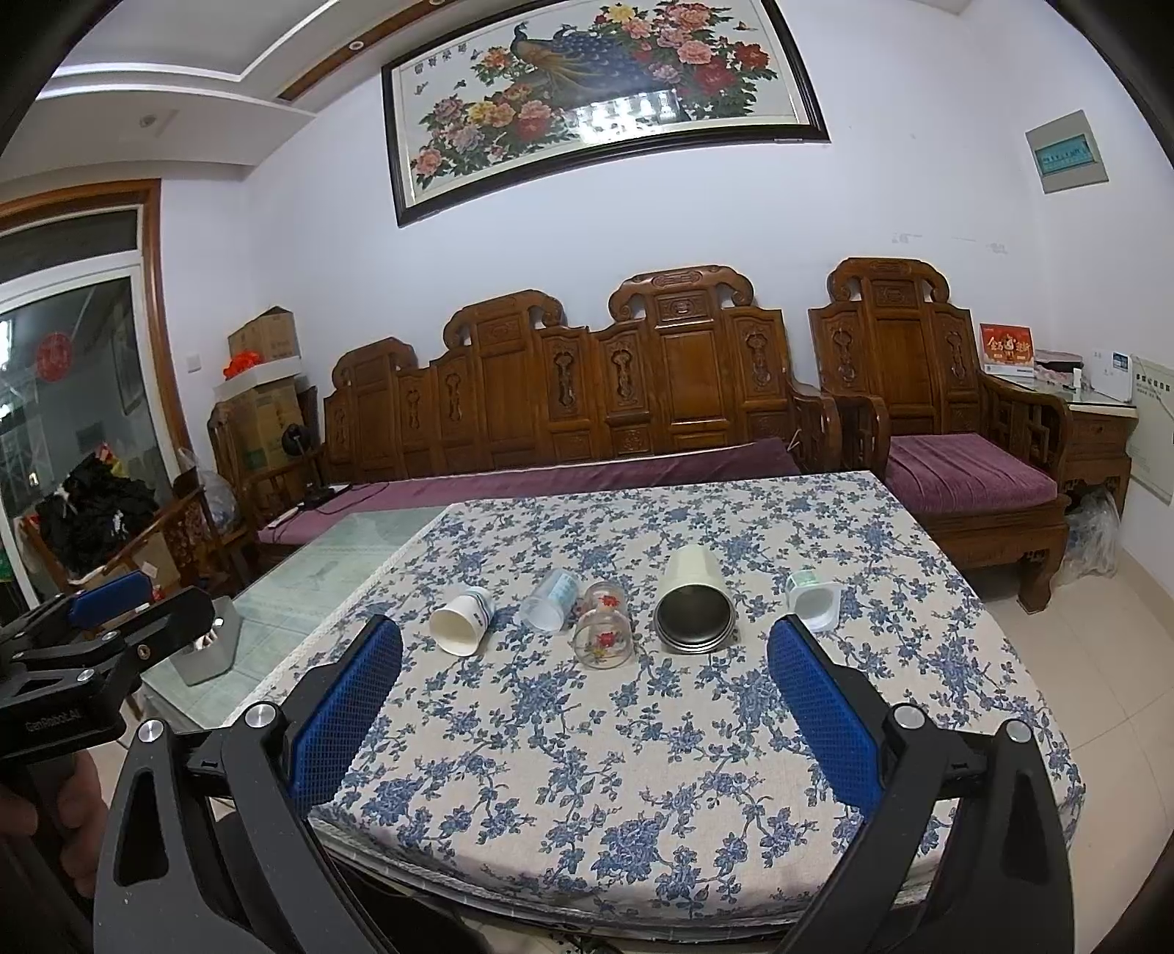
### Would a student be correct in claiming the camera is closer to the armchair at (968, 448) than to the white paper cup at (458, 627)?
no

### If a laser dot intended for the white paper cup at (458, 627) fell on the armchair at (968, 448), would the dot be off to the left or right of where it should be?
right

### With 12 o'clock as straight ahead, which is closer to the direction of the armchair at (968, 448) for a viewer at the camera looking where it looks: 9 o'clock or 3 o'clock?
3 o'clock

